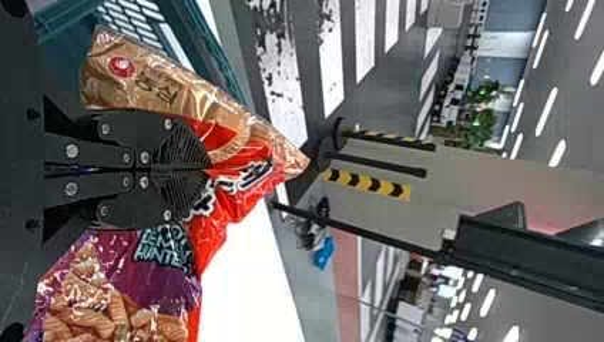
How far is the spot at (428, 128) from where the picture was taken? No need to be exact. From the lens, the spot at (428, 128) is about 888 centimetres away.
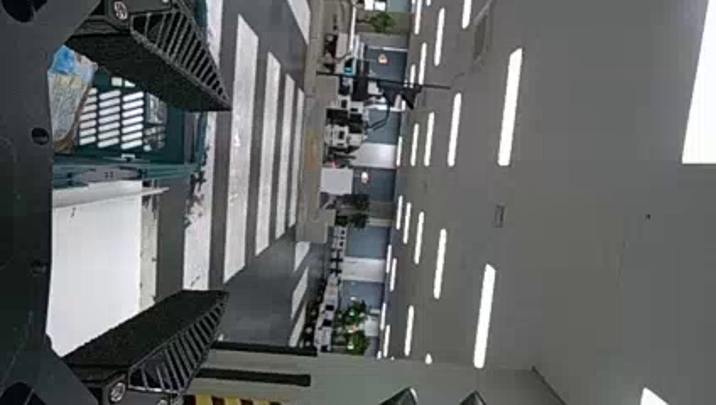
How far is the spot at (117, 265) from where the picture was taken? No need to be exact. From the lens, the spot at (117, 265) is about 54 centimetres away.
